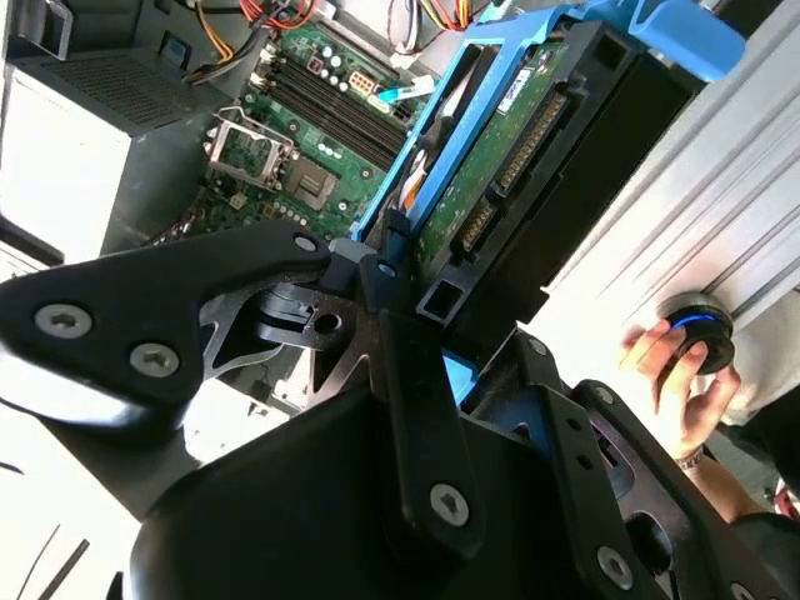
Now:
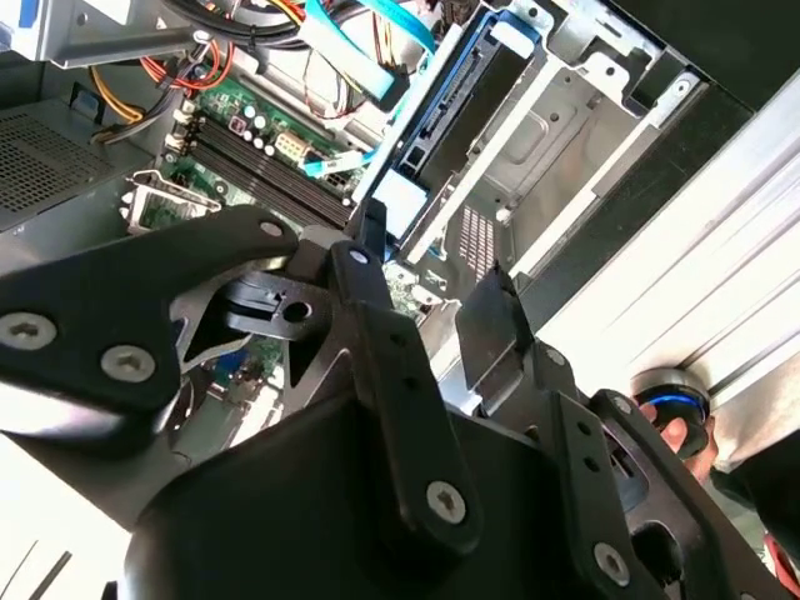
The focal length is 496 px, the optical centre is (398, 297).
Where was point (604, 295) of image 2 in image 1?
[637, 223]
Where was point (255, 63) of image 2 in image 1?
[333, 9]
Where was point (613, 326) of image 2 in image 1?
[644, 254]
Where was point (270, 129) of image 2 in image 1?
[343, 69]
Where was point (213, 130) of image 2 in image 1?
[291, 70]
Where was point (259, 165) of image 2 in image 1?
[332, 102]
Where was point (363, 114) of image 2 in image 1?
[426, 56]
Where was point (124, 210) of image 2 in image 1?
[207, 145]
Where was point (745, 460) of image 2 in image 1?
[760, 411]
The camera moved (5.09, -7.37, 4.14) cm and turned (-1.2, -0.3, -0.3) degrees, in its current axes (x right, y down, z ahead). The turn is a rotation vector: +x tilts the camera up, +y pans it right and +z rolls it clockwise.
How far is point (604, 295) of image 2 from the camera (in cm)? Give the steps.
Same point in image 1: (637, 223)
Lens distortion: small
With the camera's turn undone = (637, 223) rotated by (1.2, 0.3, 0.3) degrees = (641, 213)
Parallax in y = 213 - 295 = -82 px
Pixels from centre = 213 - 297 = -84 px
Depth = (focal length * move down - pixels from centre * move ahead) / parallax = (496 * (-7.37) - (-84) * 4.14) / (-82) = (-3655.52 - (-347.76)) / (-82) = -3307.76 / (-82) = 40.3 cm
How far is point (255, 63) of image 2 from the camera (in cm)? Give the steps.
Same point in image 1: (333, 9)
Lens distortion: small
With the camera's turn undone = (333, 9) rotated by (1.2, 0.3, 0.3) degrees = (336, -5)
Parallax in x = 336 - 255 = 81 px
Pixels from centre = 336 - 398 = -62 px
Depth = (focal length * move right - pixels from centre * move ahead) / parallax = (496 * 5.09 - (-62) * 4.14) / 81 = (2524.64 - (-256.68)) / 81 = 2781.32 / 81 = 34.3 cm
